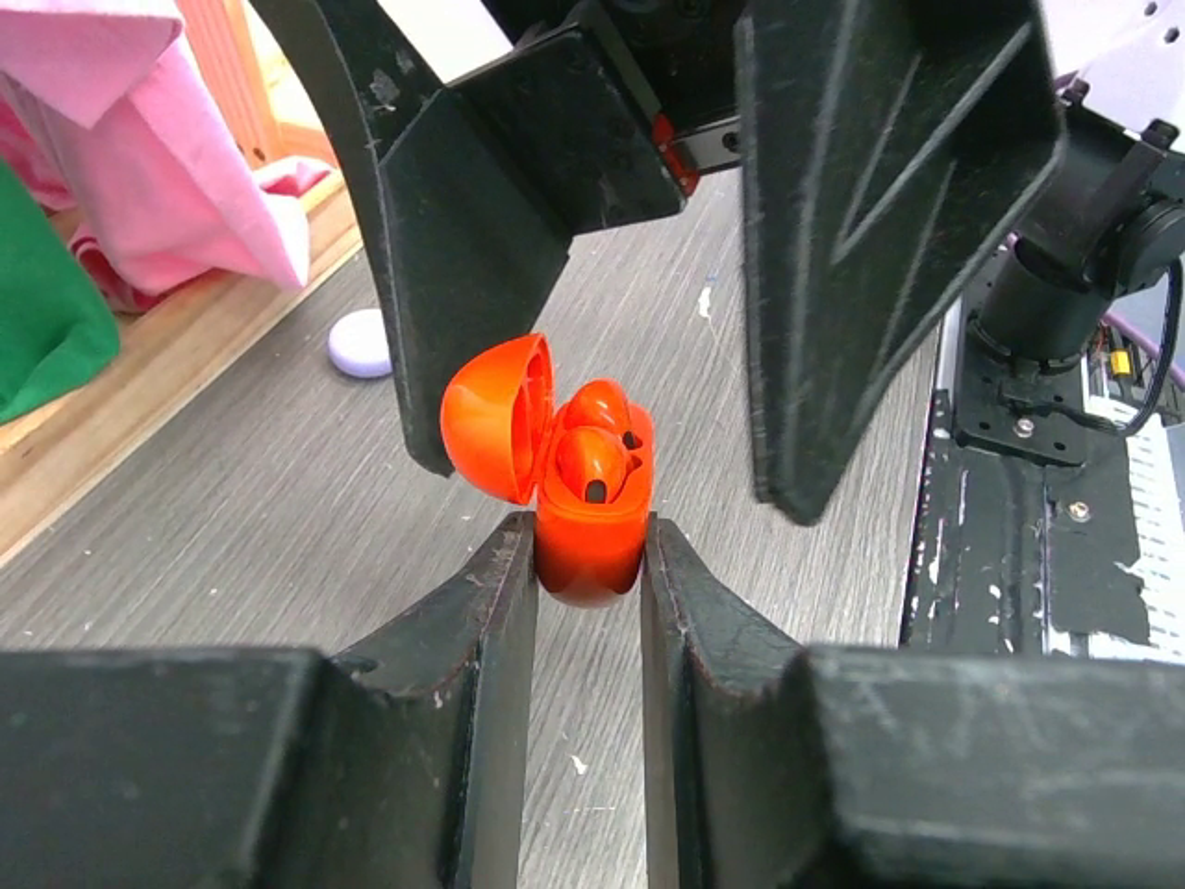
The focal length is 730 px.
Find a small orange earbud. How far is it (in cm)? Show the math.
Position in the image: (589, 454)
Edges: (556, 464), (628, 464)
Span in the image = 628 - 556 = 72 px
Real span ≈ 1.3 cm
Depth = focal length × real span / span in the image = 730 × 1.3 / 72 = 13.2 cm
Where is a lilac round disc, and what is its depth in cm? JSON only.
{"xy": [360, 352], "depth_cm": 41.9}
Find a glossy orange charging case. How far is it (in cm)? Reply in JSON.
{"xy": [500, 425], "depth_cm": 12.0}
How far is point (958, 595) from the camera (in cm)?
34.5
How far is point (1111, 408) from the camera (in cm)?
43.2
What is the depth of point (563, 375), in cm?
43.7
